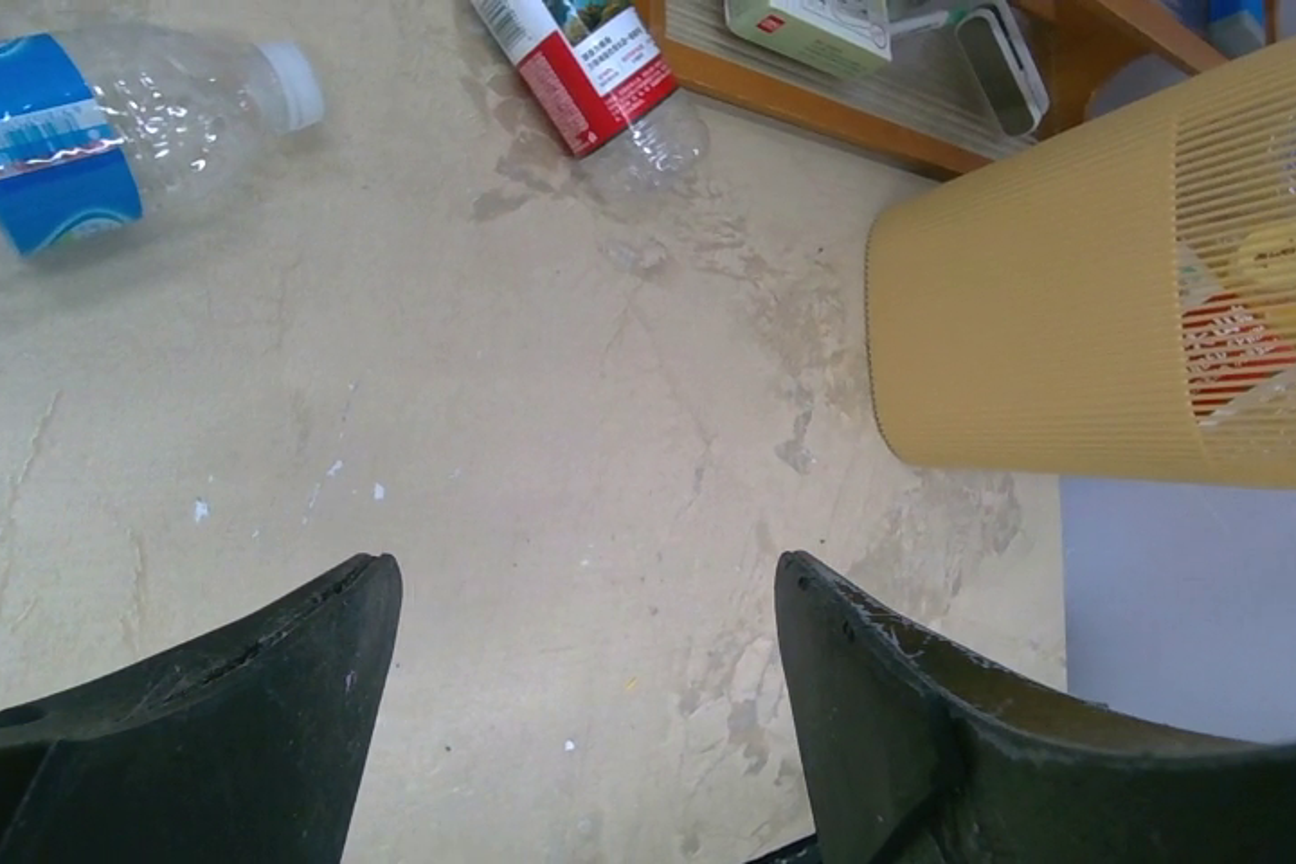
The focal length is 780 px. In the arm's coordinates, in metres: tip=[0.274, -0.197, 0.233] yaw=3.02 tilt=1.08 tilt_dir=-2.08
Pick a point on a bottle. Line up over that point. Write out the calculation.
Bottle: pixel (44, 135)
Spot straight below the gripper: (301, 540)
Error right in the picture ~ -0.096 m
Error up in the picture ~ 0.122 m
Picture right, in the arm's axes = (cos(yaw), sin(yaw)) = (cos(3.02), sin(3.02)) = (-0.993, 0.121)
Picture up, in the arm's axes = (-sin(yaw), cos(yaw)) = (-0.121, -0.993)
Move = error right * picture right + error up * picture up = -0.096 * (-0.993, 0.121) + 0.122 * (-0.121, -0.993) = (0.081, -0.133) m
Goal = tip + move = (0.274, -0.197) + (0.081, -0.133) = (0.355, -0.330) m
Distance to move = sqrt(0.081**2 + (-0.133)**2) = 0.156 m
Already lined up (within 0.02 m)? 0.156 >= 0.02, so no
